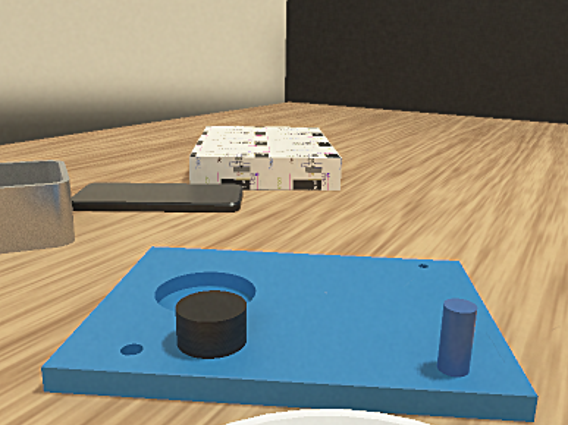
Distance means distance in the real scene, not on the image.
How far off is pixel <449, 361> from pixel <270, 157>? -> 334 mm
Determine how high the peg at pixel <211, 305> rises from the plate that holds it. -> 16 mm
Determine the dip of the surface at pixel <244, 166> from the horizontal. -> 90 degrees
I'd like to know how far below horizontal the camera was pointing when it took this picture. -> 17 degrees
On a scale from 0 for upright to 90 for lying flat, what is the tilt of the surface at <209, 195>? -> 90 degrees
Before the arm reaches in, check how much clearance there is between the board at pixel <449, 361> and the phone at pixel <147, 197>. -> 109 mm
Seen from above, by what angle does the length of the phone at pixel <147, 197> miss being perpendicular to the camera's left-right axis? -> 88 degrees
